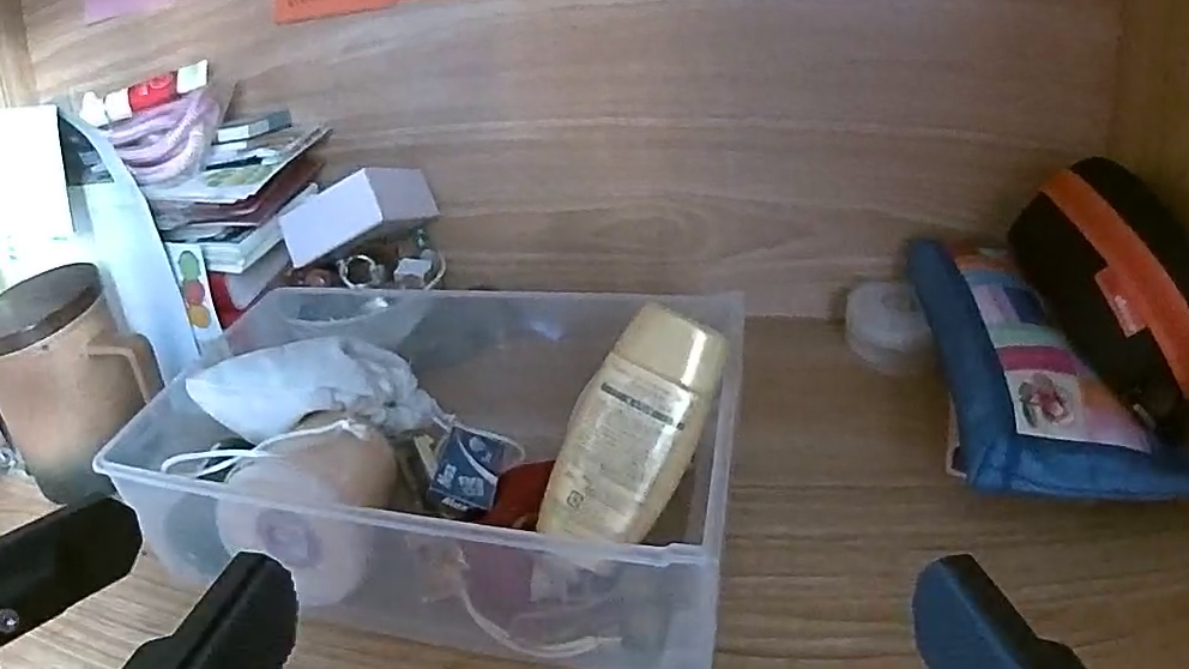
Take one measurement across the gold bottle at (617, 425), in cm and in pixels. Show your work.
Physical size: about 5.0 cm
Edges: (574, 407), (693, 458)
Size in the image = sqrt((693 - 574)^2 + (458 - 407)^2) = 129 px
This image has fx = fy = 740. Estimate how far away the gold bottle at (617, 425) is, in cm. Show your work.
Distance = focal length * physical size / size in the image = 740 * 5.0 / 129 = 28.7 cm
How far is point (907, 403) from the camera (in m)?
0.385
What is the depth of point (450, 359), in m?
0.384
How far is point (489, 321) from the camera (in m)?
0.365
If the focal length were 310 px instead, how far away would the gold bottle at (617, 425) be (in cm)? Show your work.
Distance = focal length * physical size / size in the image = 310 * 5.0 / 129 = 12.0 cm
